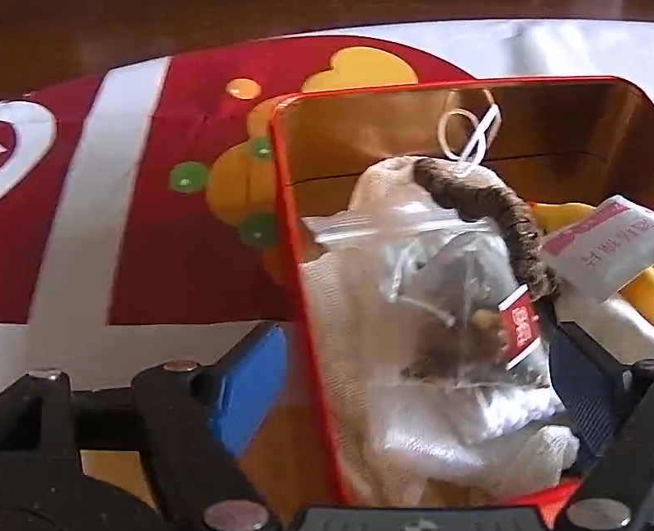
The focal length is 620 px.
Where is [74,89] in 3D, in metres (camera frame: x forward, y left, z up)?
(0.351, 0.160, 0.103)

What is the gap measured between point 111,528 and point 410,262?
0.492 ft

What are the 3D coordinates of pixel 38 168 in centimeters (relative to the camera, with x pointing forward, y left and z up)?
(30.8, 15.9, 4.7)

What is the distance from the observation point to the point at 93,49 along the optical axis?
1.212 m

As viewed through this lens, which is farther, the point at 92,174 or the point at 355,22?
the point at 355,22

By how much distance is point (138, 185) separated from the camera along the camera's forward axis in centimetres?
30.2

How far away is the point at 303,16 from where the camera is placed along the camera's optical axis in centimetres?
128.8

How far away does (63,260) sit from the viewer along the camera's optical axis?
0.894 ft

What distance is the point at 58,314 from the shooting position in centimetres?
25.5

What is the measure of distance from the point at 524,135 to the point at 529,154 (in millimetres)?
13

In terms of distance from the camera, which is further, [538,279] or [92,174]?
[92,174]

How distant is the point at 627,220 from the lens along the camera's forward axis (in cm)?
20.1

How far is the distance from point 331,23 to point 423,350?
1.215 m

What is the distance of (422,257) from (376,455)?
0.065 meters

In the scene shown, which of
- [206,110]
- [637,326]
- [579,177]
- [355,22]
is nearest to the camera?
[637,326]

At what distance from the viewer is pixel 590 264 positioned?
20.0 centimetres

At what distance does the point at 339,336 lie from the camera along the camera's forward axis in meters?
0.193

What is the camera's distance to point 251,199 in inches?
11.65

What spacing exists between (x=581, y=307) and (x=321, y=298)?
88mm

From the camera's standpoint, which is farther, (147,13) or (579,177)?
(147,13)

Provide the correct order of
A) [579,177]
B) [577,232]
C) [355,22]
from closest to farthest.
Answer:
[577,232] < [579,177] < [355,22]

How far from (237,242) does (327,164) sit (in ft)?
0.181

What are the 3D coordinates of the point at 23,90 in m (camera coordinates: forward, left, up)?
(1.135, 0.641, 0.336)
